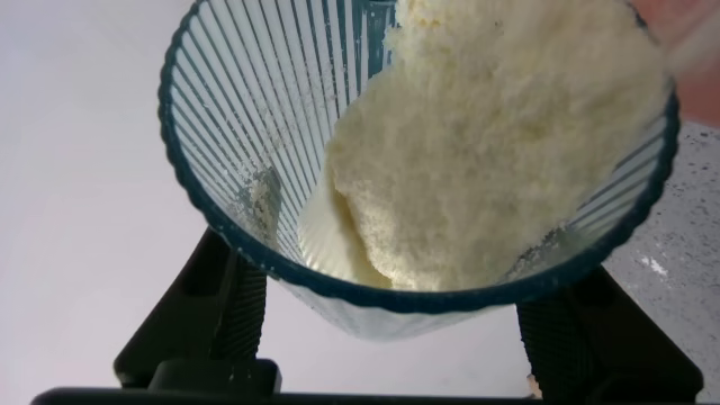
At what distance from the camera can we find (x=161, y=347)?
0.068m

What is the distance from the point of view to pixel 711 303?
0.819 feet

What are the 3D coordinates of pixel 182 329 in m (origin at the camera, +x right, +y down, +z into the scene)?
(-0.033, 0.025, 0.071)

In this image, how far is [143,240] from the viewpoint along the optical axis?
383 millimetres

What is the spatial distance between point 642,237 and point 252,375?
1.041 feet

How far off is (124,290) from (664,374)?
470 millimetres

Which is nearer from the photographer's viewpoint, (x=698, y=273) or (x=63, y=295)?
(x=698, y=273)

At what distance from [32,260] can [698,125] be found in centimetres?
55.4

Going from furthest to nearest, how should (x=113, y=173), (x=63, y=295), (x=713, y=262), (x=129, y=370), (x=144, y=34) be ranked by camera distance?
(x=63, y=295)
(x=113, y=173)
(x=144, y=34)
(x=713, y=262)
(x=129, y=370)

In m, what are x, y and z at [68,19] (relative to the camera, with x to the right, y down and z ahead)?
(-0.234, -0.149, 0.296)

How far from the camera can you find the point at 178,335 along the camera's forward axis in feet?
0.229

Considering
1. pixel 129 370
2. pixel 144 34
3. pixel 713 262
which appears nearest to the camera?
pixel 129 370

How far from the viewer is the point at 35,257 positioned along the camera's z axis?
1.228 feet

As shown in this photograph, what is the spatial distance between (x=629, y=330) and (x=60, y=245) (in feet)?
1.540

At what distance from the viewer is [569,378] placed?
0.077 metres

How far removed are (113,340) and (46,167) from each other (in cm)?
22.3

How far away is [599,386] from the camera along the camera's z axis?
2.67 inches

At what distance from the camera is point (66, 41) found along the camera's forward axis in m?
0.301

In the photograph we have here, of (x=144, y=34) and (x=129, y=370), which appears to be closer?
(x=129, y=370)

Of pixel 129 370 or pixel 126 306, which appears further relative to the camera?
pixel 126 306

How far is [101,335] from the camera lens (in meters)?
0.430

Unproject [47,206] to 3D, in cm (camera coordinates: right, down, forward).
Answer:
(-30.2, 0.5, 35.5)

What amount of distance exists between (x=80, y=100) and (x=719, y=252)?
49.0 centimetres
